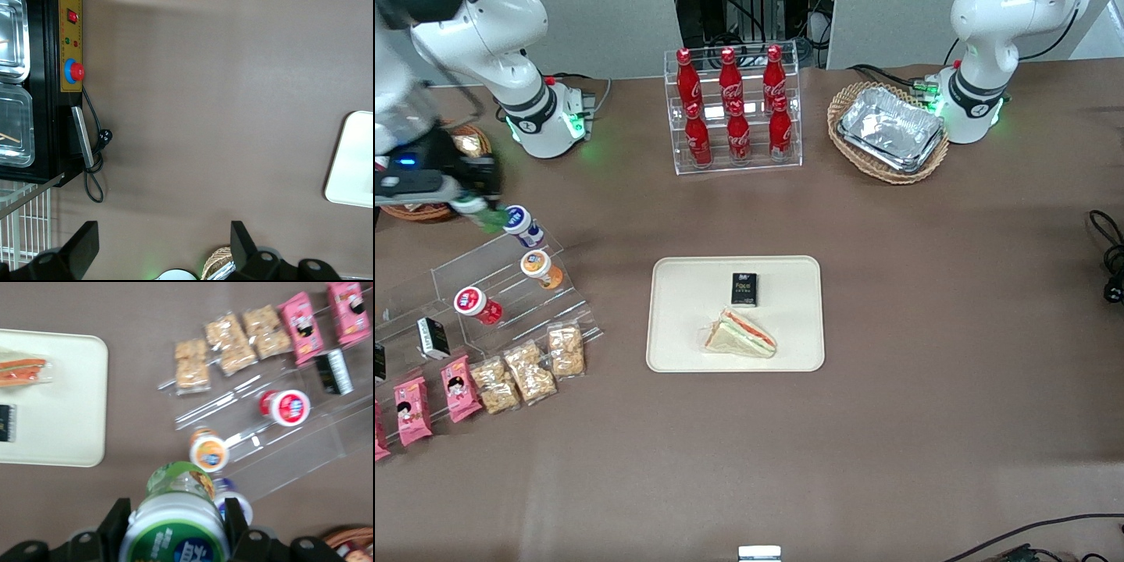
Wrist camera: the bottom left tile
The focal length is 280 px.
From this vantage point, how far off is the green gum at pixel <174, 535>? 126 millimeters
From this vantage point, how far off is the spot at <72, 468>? 589 millimeters
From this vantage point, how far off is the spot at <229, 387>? 571 millimeters
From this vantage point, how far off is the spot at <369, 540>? 599 millimeters
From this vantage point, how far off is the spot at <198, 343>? 536 millimeters
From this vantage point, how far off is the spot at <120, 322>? 554 millimeters
